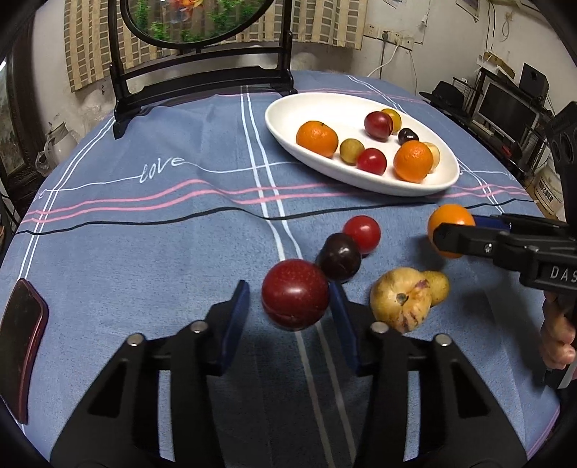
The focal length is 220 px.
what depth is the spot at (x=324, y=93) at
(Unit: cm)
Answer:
I'd estimate 31.6 cm.
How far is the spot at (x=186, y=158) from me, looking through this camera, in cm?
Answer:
Around 22.0 cm.
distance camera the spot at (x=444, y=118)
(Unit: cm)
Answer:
40.1 cm from the camera.
